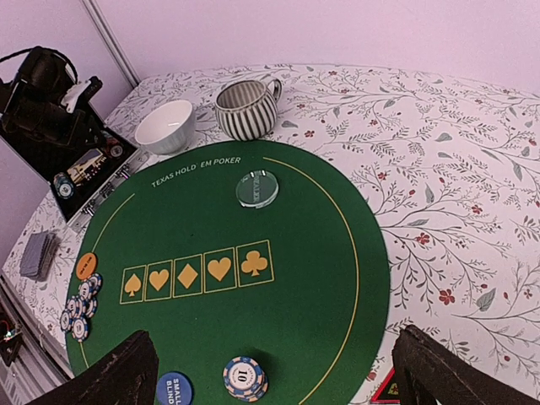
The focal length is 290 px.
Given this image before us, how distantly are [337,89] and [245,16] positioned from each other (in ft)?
0.864

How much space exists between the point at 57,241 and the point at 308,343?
51.0 cm

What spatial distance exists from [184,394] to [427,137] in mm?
475

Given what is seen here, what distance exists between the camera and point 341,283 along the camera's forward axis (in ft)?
0.982

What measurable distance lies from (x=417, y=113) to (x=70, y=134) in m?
0.583

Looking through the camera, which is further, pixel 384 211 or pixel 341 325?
pixel 384 211

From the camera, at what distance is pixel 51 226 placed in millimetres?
497

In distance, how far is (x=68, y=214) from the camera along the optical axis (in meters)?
0.448

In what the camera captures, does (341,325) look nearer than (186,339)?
Yes

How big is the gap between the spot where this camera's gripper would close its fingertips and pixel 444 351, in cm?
5.7

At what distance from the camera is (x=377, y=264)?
30.1 cm

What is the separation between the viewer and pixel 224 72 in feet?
2.185

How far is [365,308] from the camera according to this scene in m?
0.276

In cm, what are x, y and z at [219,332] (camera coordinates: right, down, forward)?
(-5.8, 14.9, 29.7)

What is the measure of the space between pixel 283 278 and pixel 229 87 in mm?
324

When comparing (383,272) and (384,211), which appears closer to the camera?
(383,272)

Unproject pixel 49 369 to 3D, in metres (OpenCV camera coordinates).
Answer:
(-0.350, 0.267, 0.303)

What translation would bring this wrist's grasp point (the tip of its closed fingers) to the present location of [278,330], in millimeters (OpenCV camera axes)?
(7, 86, 192)

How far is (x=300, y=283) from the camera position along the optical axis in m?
0.311

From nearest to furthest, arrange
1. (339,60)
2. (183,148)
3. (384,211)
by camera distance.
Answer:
(384,211) < (183,148) < (339,60)

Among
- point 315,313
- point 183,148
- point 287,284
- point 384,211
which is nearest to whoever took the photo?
point 315,313

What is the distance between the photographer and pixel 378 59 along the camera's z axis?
0.515 meters

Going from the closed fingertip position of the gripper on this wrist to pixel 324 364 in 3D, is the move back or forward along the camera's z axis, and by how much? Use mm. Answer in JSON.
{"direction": "forward", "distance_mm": 159}

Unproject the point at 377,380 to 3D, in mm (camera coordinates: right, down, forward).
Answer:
(104, 176, 230)

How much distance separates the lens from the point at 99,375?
0.197 ft

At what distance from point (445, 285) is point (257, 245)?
0.747 ft

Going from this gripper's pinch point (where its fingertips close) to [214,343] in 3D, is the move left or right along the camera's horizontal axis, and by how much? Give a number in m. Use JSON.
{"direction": "left", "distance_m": 0.065}
